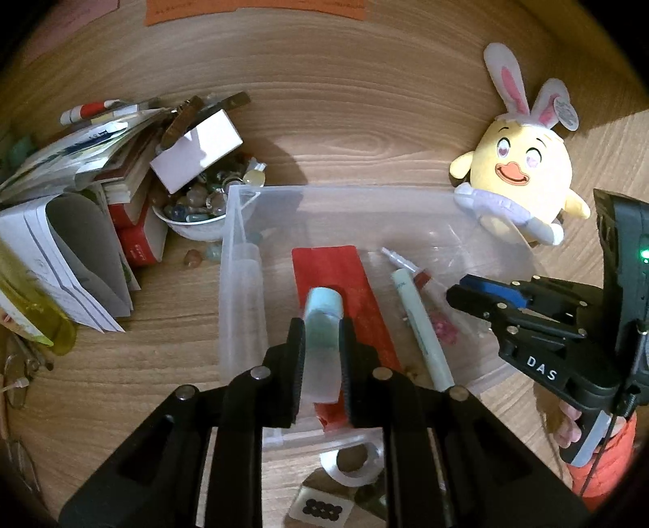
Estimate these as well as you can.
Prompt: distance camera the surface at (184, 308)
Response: 18.2 centimeters or so.

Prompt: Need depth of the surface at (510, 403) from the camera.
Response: About 15.4 centimeters.

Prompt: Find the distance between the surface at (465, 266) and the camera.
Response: Looks like 25.3 centimeters.

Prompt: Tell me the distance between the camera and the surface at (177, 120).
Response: Roughly 13.2 centimeters from the viewpoint.

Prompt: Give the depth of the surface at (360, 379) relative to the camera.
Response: Estimated at 7.4 centimeters.

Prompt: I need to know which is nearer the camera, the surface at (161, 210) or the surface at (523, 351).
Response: The surface at (523, 351), by the look of it.

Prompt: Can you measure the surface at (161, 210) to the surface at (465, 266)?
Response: Around 31.3 centimeters, point to point.

